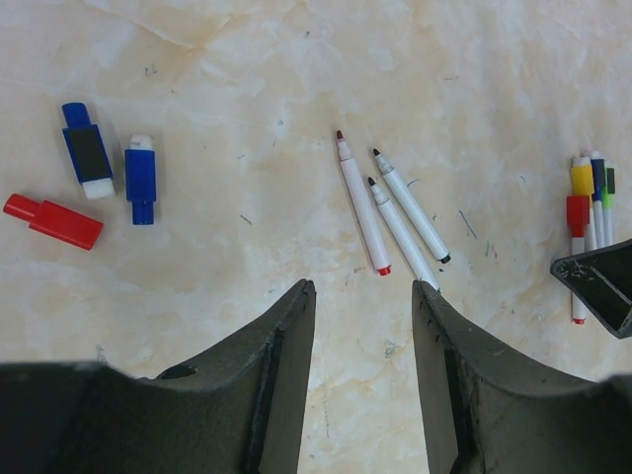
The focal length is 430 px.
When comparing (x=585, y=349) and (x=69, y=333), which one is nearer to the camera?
(x=69, y=333)

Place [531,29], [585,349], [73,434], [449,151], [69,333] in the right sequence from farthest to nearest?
[585,349], [531,29], [449,151], [69,333], [73,434]

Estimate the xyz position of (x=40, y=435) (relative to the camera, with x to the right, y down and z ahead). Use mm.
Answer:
(-20, 14, 33)

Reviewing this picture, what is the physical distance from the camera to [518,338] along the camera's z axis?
0.999 ft

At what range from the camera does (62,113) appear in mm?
197

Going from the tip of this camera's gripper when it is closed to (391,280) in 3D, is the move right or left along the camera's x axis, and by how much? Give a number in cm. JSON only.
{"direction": "right", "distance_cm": 3.1}

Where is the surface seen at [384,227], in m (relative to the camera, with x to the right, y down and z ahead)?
(0.043, -0.006, 0.261)

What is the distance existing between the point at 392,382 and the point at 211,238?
5.52 inches

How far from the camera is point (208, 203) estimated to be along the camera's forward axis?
0.723 feet

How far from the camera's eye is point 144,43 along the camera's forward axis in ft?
0.687

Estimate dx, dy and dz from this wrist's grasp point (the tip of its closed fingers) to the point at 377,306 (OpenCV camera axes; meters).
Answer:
(0.021, 0.023, 0.110)

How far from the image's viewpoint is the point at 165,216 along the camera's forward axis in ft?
0.698

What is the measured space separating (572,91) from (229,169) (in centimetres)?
29.2

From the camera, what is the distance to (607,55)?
13.86 inches

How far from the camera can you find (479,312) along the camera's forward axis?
290 mm

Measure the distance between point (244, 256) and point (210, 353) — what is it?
14.0 centimetres

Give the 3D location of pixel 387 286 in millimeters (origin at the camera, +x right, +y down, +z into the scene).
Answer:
(45, 31, 260)

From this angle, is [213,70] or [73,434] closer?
[73,434]

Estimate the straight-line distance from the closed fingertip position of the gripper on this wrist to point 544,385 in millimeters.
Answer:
90

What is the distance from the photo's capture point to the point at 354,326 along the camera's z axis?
25.2 centimetres

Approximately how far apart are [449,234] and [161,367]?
0.188 meters

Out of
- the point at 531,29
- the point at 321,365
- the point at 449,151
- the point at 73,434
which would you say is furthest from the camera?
the point at 531,29

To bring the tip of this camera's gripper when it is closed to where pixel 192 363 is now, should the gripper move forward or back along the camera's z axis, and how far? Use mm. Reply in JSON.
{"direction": "back", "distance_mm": 66}

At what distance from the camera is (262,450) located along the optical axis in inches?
2.80

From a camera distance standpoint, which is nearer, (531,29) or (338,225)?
(338,225)

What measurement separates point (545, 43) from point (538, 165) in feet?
0.323

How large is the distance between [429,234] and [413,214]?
17 mm
